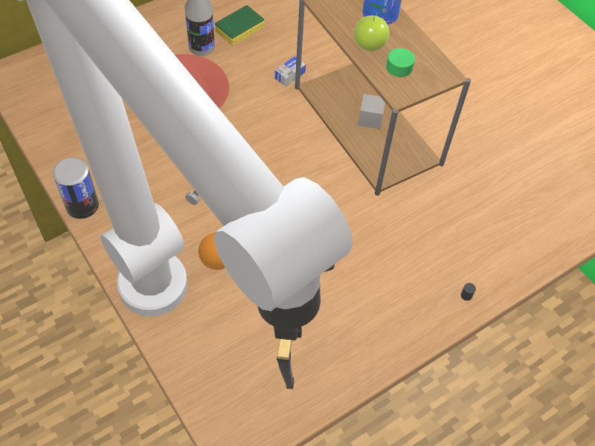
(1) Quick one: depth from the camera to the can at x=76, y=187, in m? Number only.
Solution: 1.45
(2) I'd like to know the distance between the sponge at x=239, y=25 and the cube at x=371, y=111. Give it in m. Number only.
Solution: 0.41
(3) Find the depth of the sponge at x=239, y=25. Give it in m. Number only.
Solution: 1.82
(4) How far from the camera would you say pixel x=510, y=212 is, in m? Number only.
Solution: 1.59
